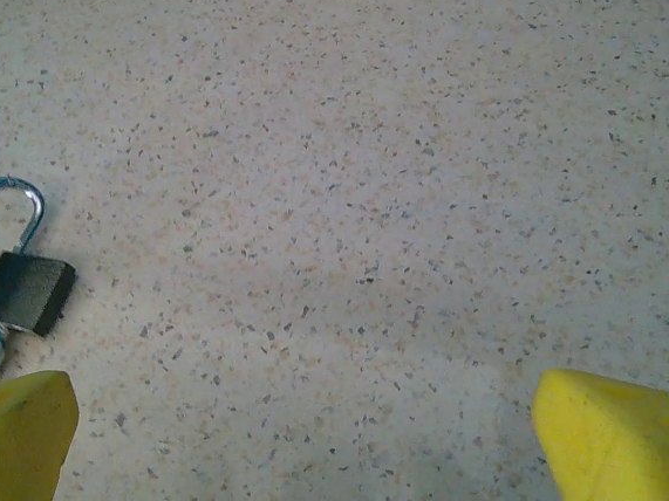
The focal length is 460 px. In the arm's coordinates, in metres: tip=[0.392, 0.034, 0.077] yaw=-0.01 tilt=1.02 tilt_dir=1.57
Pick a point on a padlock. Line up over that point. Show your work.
Padlock: at (22, 292)
Spot straight below the gripper: (308, 439)
Offset right in the picture: about -0.107 m
Offset up in the picture: about 0.051 m
Picture right, in the arm's axes = (cos(yaw), sin(yaw)) = (cos(-0.01), sin(-0.01)) = (1.000, -0.010)
Picture up, in the arm's axes = (-sin(yaw), cos(yaw)) = (0.010, 1.000)
Move = offset right * picture right + offset up * picture up = -0.107 * (1.000, -0.010) + 0.051 * (0.010, 1.000) = (-0.106, 0.052) m
Goal = tip + move = (0.392, 0.034) + (-0.106, 0.052) = (0.286, 0.086) m
Distance to move = sqrt((-0.106)^2 + 0.052^2) = 0.118 m
Lined up already (within 0.02 m)? 0.118 >= 0.02, so no
